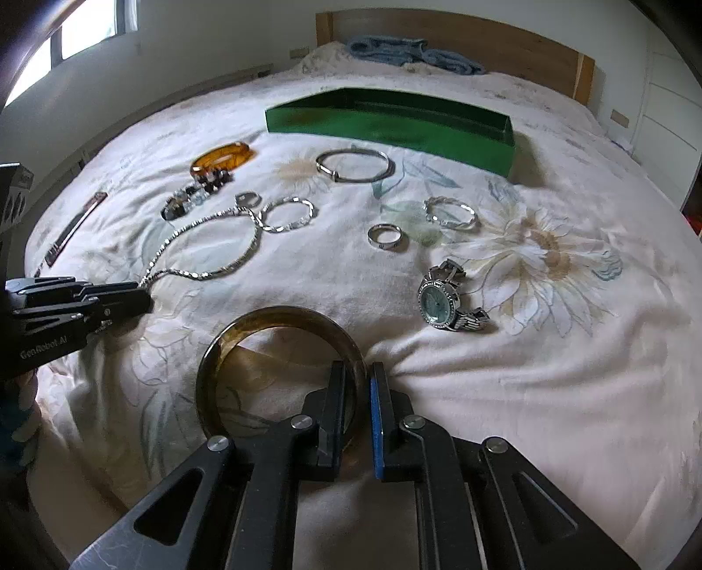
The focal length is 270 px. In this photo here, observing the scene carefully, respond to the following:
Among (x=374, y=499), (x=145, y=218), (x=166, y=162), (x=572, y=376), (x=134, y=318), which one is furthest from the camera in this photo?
(x=166, y=162)

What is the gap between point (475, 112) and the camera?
1.091 ft

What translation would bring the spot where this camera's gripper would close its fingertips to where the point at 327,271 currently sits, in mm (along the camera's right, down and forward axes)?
(-17, -51, 11)

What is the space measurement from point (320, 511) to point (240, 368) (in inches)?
2.69

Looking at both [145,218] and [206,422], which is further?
[145,218]

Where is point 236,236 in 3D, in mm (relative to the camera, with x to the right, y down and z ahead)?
(-79, -40, 162)

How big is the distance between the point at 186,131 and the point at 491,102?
775 mm

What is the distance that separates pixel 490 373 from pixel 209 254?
6.70 inches

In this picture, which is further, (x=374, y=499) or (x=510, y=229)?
(x=510, y=229)

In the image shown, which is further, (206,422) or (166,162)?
(166,162)

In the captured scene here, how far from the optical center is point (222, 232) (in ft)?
0.547

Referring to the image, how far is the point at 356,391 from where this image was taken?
0.100 m

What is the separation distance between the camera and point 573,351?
106 millimetres

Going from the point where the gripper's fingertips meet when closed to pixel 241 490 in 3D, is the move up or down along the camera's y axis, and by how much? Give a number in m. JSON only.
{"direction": "down", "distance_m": 0.020}

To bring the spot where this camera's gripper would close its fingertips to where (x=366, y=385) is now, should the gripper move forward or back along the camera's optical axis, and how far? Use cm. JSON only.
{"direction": "back", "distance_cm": 2.7}

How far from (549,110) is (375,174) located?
3.828ft

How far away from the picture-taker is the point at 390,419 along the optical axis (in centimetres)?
8.0

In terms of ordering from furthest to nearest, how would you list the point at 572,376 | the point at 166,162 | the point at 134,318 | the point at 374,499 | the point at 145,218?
1. the point at 166,162
2. the point at 145,218
3. the point at 134,318
4. the point at 572,376
5. the point at 374,499

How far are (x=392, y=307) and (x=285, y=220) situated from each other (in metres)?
0.095

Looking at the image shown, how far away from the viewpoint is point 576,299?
0.124 metres

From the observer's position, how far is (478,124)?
0.342 metres

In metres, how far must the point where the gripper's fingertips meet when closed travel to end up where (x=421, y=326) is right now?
0.038

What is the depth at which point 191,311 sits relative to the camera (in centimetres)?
12.5

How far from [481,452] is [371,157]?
247 millimetres

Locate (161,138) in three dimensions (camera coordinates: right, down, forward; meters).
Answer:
(-0.442, -0.362, 0.409)

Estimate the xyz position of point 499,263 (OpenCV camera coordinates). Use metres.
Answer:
(0.083, -0.021, 0.143)

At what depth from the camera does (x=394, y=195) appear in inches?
7.41
